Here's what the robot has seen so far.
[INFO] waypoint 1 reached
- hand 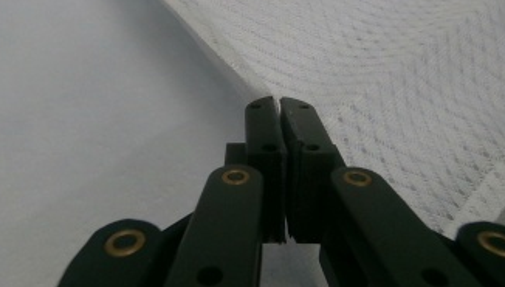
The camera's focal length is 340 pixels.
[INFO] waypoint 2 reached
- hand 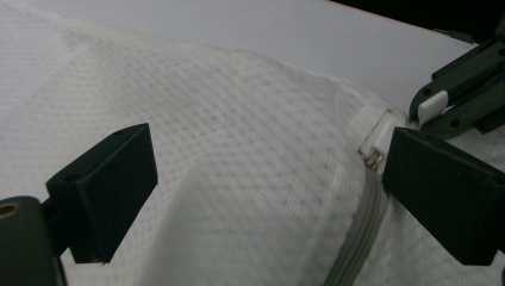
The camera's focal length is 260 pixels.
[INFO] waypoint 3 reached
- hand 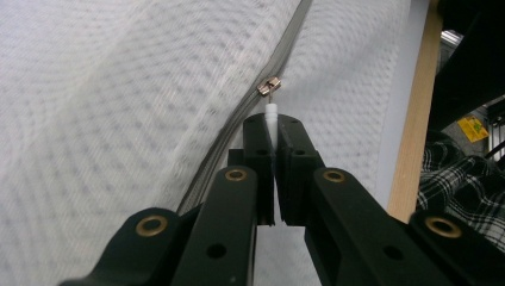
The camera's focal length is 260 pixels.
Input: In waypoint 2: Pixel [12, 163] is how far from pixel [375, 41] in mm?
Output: 296 mm
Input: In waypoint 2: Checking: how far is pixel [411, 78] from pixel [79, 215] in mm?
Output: 247 mm
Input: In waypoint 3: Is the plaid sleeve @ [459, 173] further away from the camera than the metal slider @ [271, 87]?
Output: yes
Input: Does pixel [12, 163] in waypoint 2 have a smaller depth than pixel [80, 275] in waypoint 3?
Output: no
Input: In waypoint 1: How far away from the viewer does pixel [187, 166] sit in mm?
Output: 123 mm
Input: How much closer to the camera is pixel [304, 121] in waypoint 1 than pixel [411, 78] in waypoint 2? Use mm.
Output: 123 mm
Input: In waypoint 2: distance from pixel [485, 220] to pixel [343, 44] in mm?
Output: 206 mm
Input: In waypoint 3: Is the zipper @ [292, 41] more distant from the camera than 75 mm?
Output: yes
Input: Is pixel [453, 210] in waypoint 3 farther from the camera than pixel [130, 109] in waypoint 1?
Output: yes
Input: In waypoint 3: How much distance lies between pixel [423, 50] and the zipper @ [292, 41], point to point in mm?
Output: 148 mm
